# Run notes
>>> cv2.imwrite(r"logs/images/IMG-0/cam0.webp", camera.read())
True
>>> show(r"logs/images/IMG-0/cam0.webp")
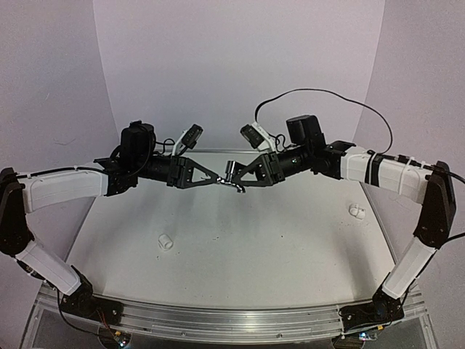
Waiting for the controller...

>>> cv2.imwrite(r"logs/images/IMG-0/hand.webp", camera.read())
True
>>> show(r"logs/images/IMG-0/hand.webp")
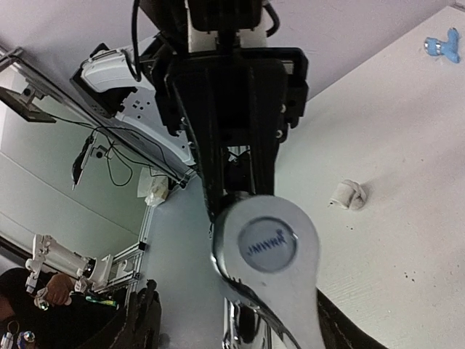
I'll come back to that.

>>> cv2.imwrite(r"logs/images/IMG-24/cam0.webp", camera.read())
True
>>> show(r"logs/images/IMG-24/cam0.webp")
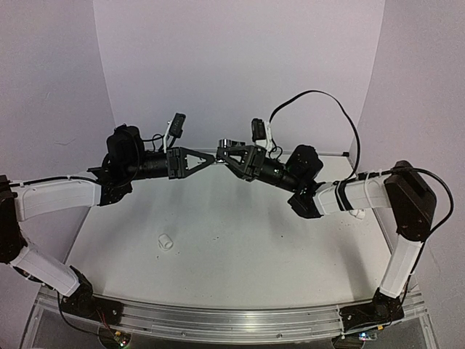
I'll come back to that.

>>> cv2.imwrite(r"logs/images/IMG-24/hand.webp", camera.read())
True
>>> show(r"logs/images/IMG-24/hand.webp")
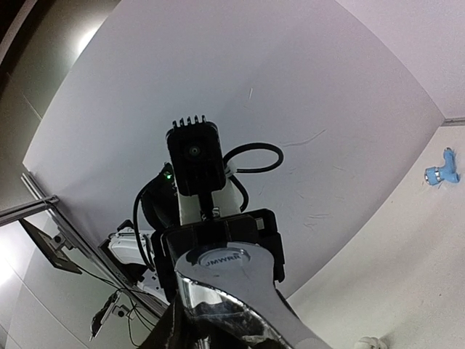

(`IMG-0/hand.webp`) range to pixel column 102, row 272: 91.5 centimeters
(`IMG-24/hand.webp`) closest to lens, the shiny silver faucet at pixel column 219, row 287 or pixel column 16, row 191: The shiny silver faucet at pixel column 219, row 287
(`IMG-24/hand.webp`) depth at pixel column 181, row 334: 7.2 centimeters
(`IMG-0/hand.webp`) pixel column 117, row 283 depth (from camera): 83.7 centimeters
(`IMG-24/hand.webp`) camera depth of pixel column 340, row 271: 53.4 centimeters
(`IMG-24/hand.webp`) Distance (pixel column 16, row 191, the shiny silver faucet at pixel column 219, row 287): 169.7 centimeters
